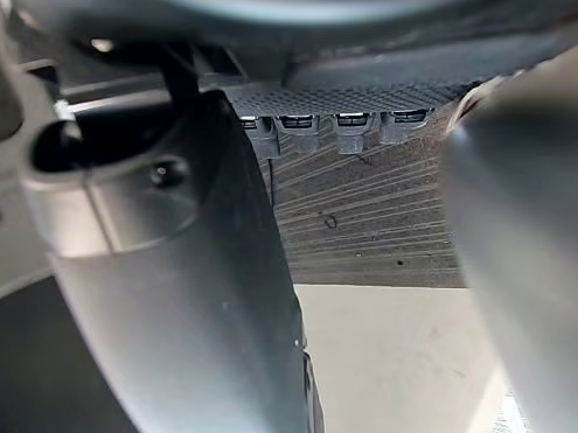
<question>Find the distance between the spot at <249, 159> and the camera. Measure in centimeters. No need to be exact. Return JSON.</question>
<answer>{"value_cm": 7}</answer>
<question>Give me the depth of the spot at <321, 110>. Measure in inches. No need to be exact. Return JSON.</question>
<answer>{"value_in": 4}</answer>
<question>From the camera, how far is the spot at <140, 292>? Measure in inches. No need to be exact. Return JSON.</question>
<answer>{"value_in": 2}</answer>
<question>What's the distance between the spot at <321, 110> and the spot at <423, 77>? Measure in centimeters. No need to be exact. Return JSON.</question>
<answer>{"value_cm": 3}</answer>
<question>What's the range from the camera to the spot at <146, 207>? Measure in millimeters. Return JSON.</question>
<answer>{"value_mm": 50}</answer>
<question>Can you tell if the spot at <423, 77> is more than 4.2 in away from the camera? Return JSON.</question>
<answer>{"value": false}</answer>
